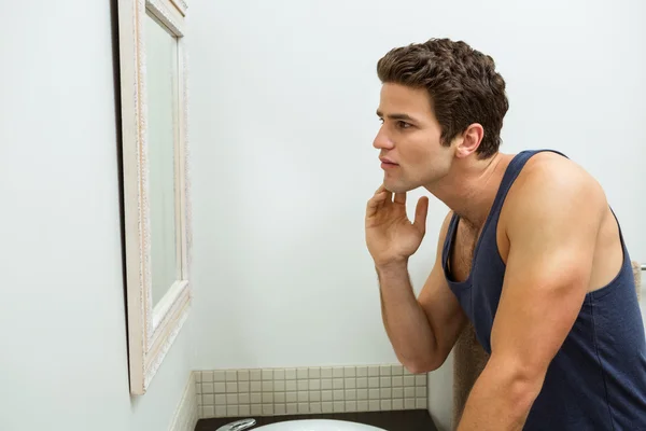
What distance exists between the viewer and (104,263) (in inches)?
37.3

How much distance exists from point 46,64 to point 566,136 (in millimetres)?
1526

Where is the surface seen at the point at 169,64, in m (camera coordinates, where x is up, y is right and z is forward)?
(0.36, -0.36, 1.50)

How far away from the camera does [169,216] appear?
1.49 m

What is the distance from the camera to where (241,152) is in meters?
1.78

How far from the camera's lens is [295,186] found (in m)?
1.80

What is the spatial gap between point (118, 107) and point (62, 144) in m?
0.26

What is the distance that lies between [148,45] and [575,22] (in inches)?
48.5

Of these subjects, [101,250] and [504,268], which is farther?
[504,268]

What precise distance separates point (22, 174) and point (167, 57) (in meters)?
0.88

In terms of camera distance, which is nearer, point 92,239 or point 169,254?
point 92,239

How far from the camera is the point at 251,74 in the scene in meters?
1.76

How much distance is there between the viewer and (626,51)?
1839 mm

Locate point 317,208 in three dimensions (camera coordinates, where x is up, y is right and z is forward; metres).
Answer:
(0.02, -0.02, 1.81)

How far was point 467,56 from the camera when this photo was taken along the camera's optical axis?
4.03 ft

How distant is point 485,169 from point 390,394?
0.90 meters

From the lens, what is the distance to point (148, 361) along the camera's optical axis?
1.14 metres

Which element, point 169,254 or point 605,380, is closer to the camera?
point 605,380

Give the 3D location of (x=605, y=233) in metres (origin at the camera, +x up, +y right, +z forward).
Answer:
(-0.03, 0.49, 1.11)

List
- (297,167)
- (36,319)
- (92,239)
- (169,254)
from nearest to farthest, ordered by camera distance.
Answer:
(36,319) < (92,239) < (169,254) < (297,167)

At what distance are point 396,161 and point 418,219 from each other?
11.1 inches

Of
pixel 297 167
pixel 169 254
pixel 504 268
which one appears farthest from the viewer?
pixel 297 167

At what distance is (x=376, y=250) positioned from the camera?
148cm
